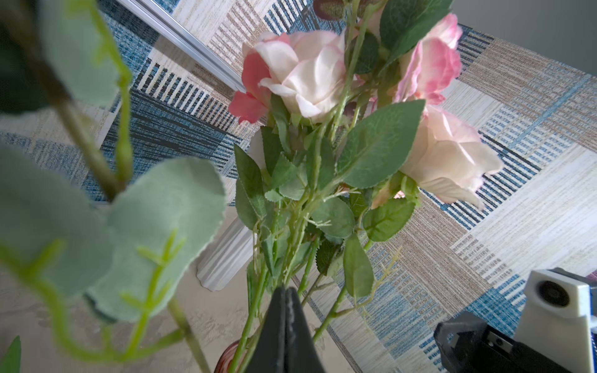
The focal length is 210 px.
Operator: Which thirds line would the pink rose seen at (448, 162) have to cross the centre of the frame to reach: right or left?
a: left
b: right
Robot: a
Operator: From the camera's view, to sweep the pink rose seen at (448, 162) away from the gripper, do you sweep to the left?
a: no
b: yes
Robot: a
